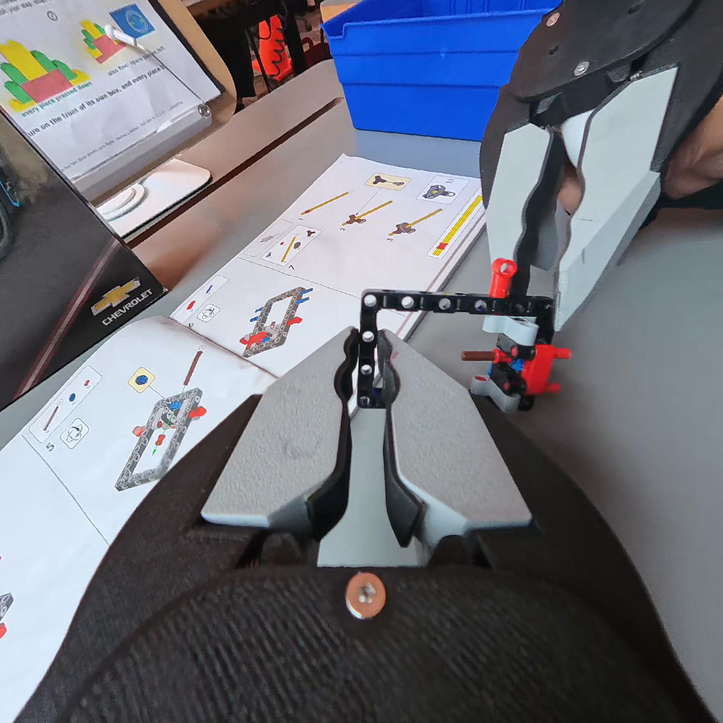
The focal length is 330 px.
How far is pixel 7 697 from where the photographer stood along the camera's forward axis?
15.5cm

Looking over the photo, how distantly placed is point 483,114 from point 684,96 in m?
0.266

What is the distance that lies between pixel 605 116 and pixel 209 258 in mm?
317

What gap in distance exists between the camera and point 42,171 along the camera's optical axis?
8.75 inches

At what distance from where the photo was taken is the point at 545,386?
0.141 meters

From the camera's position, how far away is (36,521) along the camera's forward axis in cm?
20.2

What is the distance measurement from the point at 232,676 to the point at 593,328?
0.236 metres

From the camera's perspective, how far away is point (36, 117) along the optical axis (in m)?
0.294

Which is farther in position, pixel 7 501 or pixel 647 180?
pixel 7 501

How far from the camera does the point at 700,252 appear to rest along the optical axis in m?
0.220

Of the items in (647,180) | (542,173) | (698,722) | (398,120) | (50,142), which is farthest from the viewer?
(398,120)

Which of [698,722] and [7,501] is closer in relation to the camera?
[698,722]

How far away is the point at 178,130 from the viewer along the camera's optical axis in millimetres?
346

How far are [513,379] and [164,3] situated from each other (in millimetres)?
509

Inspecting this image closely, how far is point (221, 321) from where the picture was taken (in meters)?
0.268

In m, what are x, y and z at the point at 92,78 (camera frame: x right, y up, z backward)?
(-0.247, 0.260, -0.317)

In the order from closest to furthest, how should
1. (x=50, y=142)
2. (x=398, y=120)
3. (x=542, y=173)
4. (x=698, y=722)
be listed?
(x=698, y=722), (x=542, y=173), (x=50, y=142), (x=398, y=120)

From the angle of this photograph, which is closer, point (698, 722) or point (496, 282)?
point (698, 722)

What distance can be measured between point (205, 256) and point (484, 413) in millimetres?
332

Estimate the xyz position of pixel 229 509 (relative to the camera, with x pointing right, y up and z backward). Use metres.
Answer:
(-0.026, -0.029, -0.066)

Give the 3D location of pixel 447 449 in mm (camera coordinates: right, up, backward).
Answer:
(21, -21, -78)

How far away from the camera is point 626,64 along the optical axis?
0.443 ft

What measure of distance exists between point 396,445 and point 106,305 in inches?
12.13
